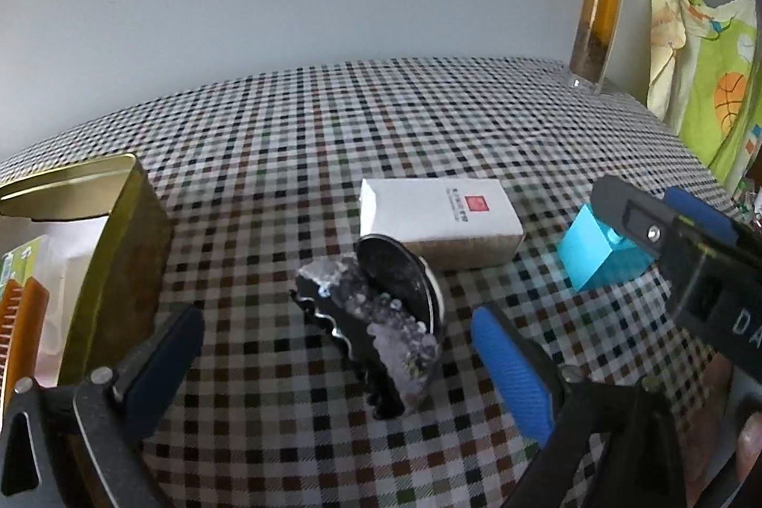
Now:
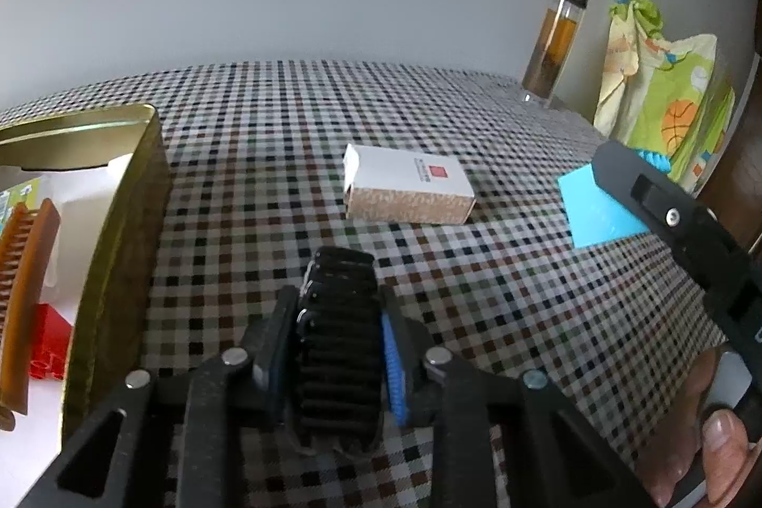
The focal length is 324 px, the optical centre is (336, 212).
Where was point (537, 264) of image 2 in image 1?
[595, 307]
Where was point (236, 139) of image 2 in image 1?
[245, 170]
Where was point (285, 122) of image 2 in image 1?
[301, 144]
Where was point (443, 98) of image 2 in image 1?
[484, 93]
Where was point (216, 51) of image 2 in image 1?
[232, 64]
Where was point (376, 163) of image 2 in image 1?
[399, 202]
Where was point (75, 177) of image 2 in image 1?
[80, 229]
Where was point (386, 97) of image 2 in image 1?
[418, 99]
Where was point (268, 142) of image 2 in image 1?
[279, 172]
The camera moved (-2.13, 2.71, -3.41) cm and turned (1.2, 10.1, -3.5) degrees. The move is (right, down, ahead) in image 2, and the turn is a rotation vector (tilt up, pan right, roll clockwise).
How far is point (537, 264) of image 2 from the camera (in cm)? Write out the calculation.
In image 1: (595, 307)
Lens distortion: too large to triangulate
Estimated depth ≈ 18.1 cm
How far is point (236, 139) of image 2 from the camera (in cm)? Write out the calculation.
In image 1: (245, 170)
Lens distortion: small
Corrected for the turn = (245, 170) rotated by (-1.2, -10.1, 3.5) degrees = (183, 167)
Shift in x = 183 − 236 = -53 px
Pixels from centre = 183 − 336 = -153 px
Depth = (focal length × move right − pixels from centre × move ahead) / shift = (324 × (-2.13) − (-153) × (-3.41)) / (-53) = (-690.12 − 521.73) / (-53) = -1211.85 / (-53) = 22.9 cm
